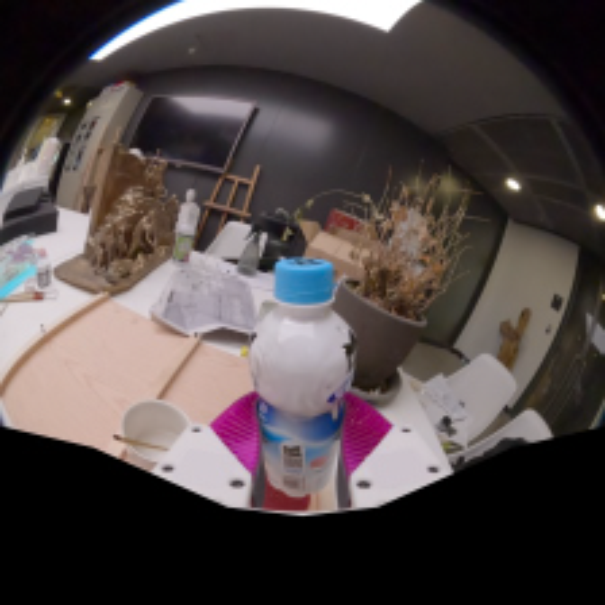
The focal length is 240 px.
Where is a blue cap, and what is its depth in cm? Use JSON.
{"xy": [298, 279], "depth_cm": 9.4}
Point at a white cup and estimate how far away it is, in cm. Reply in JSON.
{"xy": [155, 419], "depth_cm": 21.1}
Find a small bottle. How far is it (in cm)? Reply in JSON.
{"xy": [249, 260], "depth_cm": 91.5}
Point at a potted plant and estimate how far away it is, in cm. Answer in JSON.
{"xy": [411, 244], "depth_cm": 50.4}
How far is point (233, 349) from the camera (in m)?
0.484
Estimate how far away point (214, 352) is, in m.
0.450
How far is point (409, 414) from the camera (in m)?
0.480
